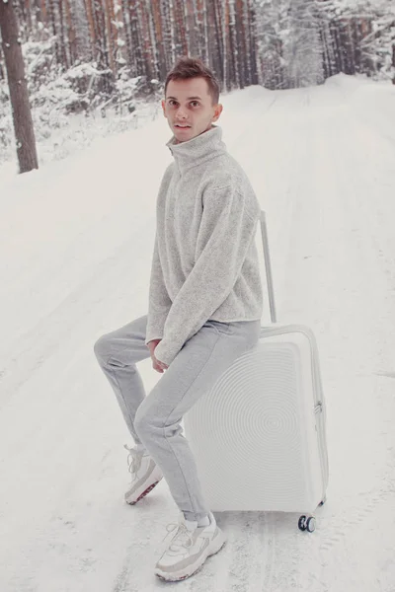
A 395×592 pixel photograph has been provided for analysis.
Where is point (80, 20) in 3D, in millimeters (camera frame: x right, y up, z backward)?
(-6746, 15912, -41031)

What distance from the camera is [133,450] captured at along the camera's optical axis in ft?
10.5

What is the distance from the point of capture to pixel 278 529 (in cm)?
289

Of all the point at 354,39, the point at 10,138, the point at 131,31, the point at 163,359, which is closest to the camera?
the point at 163,359

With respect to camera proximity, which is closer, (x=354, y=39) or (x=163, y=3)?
(x=163, y=3)

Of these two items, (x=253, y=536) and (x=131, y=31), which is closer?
(x=253, y=536)

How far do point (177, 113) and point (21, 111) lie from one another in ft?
37.8

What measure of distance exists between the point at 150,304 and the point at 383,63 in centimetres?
3997

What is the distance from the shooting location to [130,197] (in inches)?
403

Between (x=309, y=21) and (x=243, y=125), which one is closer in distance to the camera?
(x=243, y=125)

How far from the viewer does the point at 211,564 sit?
2.70m

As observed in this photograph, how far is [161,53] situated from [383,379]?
118 ft

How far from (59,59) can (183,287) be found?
3467cm

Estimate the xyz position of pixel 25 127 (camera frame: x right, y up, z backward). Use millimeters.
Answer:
(-3242, 3168, -13391)

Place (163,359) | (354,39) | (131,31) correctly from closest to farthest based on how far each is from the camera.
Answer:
(163,359) < (131,31) < (354,39)

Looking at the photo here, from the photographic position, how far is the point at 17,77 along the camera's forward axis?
43.2 feet

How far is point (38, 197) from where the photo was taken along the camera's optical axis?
34.4 feet

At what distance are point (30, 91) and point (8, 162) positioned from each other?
3.90 meters

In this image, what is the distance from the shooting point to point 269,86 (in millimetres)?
57375

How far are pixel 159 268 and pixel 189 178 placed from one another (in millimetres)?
430

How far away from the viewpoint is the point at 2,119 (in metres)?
16.8

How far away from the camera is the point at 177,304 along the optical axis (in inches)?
104

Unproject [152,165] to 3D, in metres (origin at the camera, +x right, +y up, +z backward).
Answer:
(-0.80, 2.32, -12.63)
